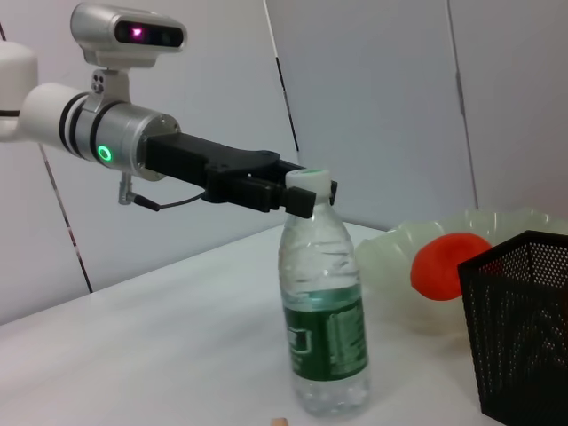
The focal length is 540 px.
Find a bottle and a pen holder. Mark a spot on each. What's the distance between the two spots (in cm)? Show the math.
Bottle: at (320, 286), depth ≈ 37.8 cm
Pen holder: at (516, 283), depth ≈ 30.7 cm
Gap across the image ≈ 10.7 cm
Depth gap = 37.8 − 30.7 = 7.1 cm
Distance = √(gap across the image² + depth gap²) = √(10.7² + 7.1²) = 12.8 cm
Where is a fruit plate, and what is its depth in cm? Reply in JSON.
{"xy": [385, 257], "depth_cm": 59.8}
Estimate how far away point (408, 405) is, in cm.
40.0
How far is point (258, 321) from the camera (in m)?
0.601
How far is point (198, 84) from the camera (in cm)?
87.0
